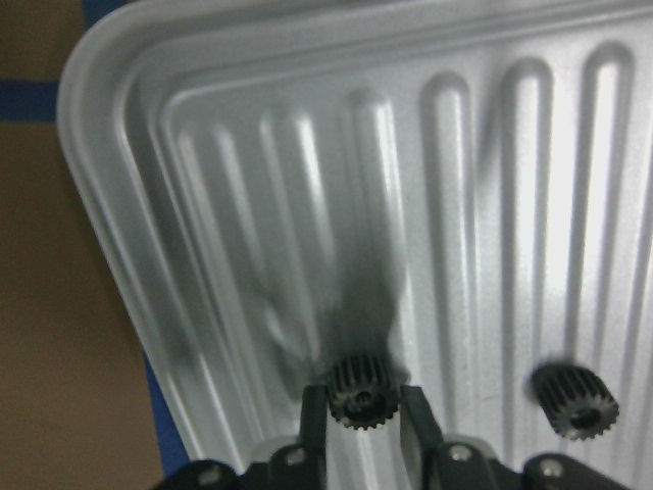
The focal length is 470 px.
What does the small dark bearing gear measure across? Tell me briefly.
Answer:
Roughly 2cm.
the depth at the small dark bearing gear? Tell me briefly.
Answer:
14cm.
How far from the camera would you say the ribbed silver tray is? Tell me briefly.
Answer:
Around 13cm.
